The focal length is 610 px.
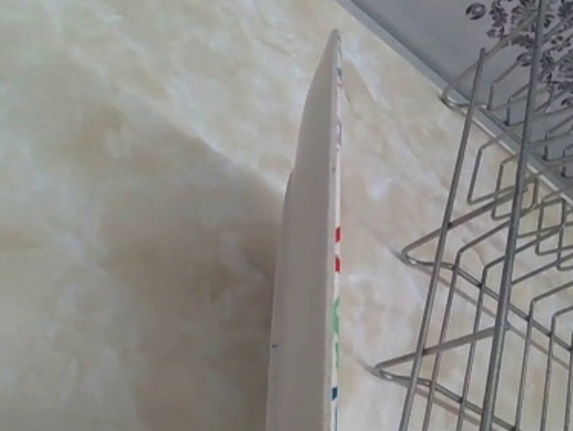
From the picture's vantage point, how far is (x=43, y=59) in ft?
0.997

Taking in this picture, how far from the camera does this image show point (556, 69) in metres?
0.476

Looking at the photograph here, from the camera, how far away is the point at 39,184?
280mm

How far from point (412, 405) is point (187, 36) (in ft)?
0.843

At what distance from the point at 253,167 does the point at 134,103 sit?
7.3 centimetres

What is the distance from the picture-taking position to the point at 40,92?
29.6 centimetres

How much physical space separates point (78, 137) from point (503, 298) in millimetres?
216

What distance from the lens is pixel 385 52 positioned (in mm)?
452

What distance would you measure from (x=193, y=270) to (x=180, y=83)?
107mm

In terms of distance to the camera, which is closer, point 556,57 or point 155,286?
point 155,286

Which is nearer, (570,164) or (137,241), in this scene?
(137,241)

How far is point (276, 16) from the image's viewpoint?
0.401 meters

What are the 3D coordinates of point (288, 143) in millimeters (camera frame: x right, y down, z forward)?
(2, -43, 371)

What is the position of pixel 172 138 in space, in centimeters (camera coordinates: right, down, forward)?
(-6.0, -4.0, 32.6)

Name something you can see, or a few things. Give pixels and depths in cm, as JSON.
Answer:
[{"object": "rack", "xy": [529, 292], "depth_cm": 45.9}]

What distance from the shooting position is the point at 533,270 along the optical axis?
459 mm

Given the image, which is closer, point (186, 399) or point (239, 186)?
point (186, 399)

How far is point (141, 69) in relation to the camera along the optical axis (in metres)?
0.332
